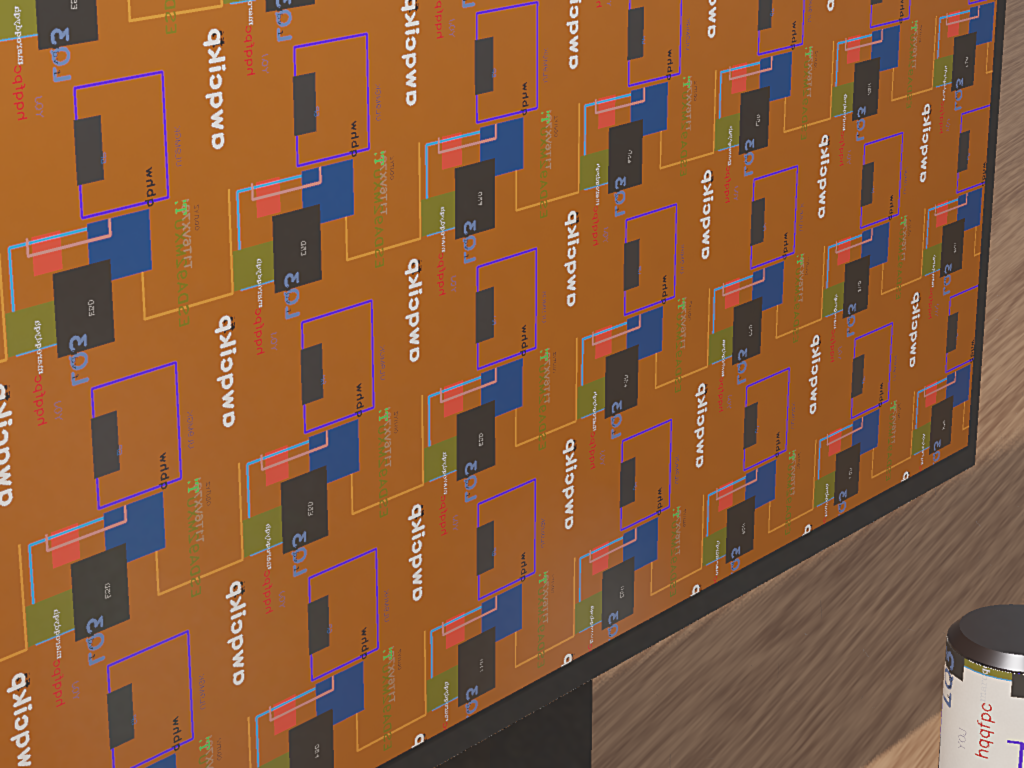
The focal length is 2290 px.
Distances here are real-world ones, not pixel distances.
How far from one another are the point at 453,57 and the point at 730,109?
0.146 m

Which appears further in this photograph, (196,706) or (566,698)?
(566,698)

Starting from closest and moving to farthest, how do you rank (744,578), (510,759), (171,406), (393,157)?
(171,406) < (393,157) < (510,759) < (744,578)

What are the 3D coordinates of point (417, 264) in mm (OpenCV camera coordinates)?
(-27, -34, 641)

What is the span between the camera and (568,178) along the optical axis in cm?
68.9

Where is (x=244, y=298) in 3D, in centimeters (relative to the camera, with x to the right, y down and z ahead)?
(-6.9, -2.2, 58.9)

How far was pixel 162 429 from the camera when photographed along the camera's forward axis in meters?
0.575

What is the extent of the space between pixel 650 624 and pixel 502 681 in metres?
0.081

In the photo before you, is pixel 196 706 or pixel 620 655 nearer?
pixel 196 706

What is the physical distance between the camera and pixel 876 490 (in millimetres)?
886

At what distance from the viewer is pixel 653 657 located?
1.098m

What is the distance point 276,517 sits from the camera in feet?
2.019

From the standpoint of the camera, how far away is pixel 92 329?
550 mm

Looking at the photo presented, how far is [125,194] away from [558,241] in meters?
0.178

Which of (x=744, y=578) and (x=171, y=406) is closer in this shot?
(x=171, y=406)

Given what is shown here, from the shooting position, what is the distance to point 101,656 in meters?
0.574

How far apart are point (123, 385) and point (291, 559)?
86 millimetres

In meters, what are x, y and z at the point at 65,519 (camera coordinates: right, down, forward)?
(-0.108, 0.033, 0.555)

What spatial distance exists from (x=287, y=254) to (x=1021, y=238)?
4.492 feet

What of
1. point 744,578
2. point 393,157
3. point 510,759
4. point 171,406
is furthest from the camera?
point 744,578

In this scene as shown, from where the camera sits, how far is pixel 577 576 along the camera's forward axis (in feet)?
2.411

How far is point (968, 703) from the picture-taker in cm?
79.4

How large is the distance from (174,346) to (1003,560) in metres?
0.737
